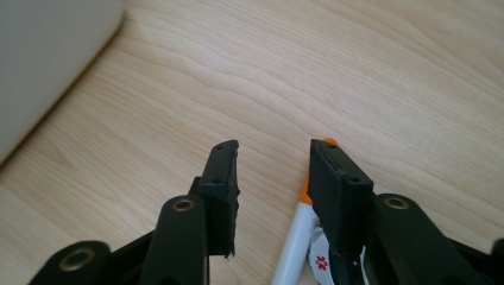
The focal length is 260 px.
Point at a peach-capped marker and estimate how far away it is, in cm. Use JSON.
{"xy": [293, 258], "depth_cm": 16.3}
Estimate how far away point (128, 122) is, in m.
0.198
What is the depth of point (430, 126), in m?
0.186
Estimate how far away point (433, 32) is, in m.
0.202
